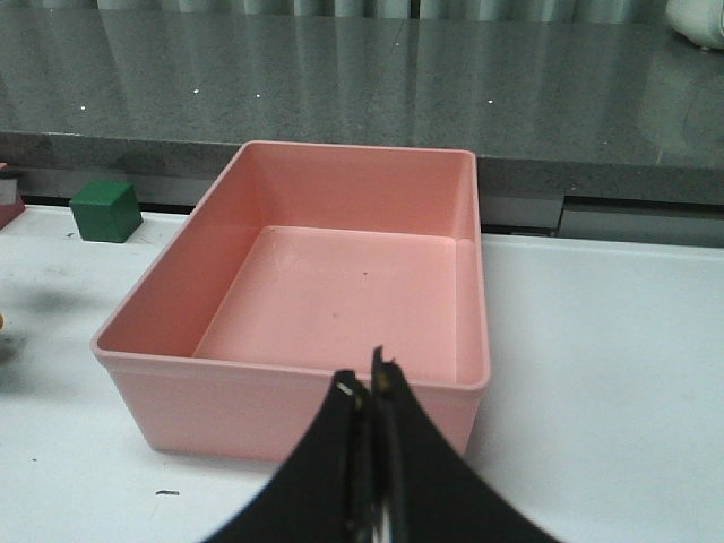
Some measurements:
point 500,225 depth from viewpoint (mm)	625
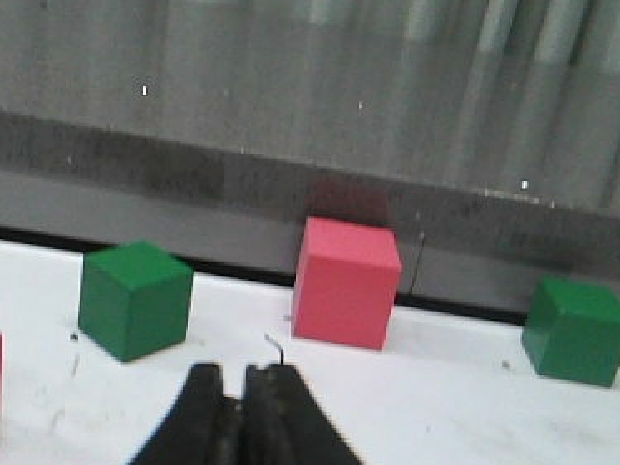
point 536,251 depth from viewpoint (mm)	580
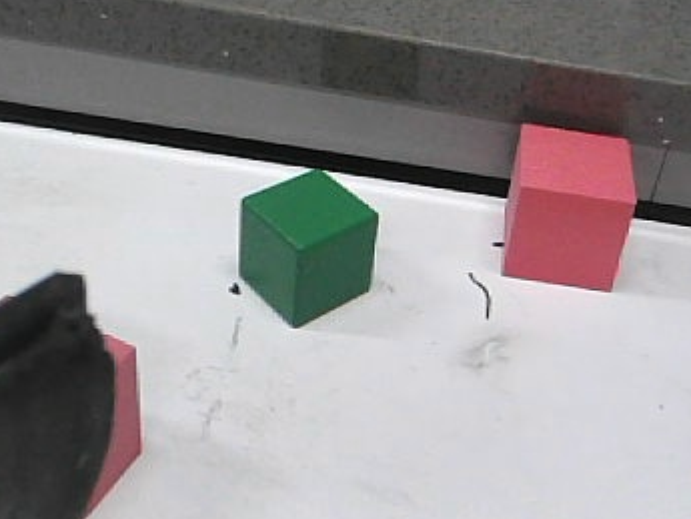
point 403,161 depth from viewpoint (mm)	576
